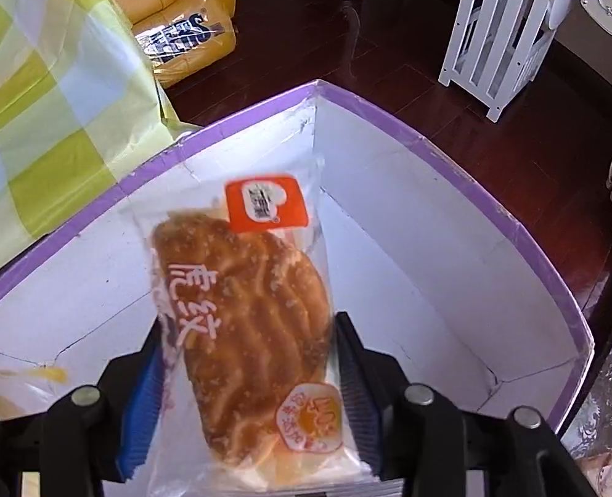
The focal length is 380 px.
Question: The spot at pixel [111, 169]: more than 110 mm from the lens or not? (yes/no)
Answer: yes

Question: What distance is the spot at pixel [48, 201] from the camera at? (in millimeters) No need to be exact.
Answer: That's 166 mm.

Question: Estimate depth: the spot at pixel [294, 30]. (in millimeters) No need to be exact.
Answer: Somewhere near 1176 mm.

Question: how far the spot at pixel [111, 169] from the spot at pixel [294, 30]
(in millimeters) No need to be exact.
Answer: Roughly 1232 mm in a straight line.

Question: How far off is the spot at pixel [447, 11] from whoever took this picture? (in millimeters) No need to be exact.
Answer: The depth is 1292 mm.

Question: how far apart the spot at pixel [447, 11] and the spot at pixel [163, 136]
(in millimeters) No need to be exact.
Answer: About 1593 mm.

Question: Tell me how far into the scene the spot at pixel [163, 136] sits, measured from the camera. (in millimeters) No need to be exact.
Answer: The spot at pixel [163, 136] sits about 190 mm away.

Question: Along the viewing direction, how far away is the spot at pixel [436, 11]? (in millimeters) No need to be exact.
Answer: The depth is 1287 mm.

